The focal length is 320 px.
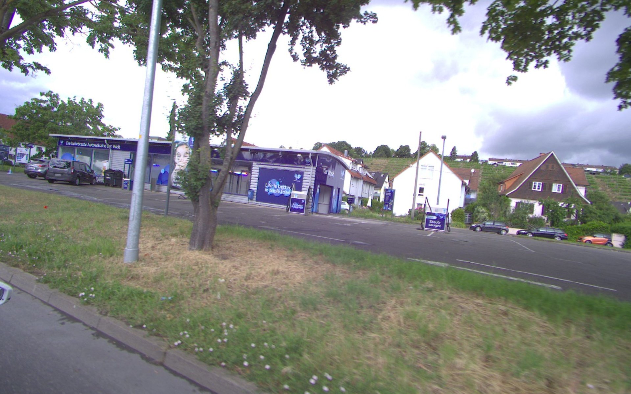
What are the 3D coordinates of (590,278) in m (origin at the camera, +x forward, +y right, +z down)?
(7.79, 6.57, 1.68)

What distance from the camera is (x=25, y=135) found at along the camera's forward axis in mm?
38905

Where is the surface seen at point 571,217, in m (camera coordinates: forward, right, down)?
(37.38, 29.31, 1.24)

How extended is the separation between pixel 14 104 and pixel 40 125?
6.20 metres

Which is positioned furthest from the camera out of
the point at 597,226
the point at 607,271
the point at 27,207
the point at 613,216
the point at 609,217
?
the point at 613,216

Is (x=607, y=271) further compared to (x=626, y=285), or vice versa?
(x=607, y=271)

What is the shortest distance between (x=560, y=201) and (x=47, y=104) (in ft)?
205

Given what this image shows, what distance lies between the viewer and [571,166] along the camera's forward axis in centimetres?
4155

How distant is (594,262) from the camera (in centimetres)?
1139

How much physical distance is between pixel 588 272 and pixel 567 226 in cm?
3703

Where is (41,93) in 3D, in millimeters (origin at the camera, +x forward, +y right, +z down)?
(39981, -33908, -13316)

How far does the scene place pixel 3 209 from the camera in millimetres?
7913

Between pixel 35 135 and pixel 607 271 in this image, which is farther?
pixel 35 135

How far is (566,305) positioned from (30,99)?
54134 millimetres

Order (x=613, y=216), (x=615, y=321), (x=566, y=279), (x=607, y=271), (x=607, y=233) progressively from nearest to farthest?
1. (x=615, y=321)
2. (x=566, y=279)
3. (x=607, y=271)
4. (x=607, y=233)
5. (x=613, y=216)

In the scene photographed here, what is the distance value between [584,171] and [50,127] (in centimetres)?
6939

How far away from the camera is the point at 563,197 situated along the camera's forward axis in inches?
1650

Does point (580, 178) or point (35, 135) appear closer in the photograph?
point (35, 135)

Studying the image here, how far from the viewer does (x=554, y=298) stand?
437 cm

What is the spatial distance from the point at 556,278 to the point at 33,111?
55809mm

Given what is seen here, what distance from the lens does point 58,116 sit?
38.8 meters

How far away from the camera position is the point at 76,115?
4381 cm

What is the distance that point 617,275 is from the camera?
8.82 metres
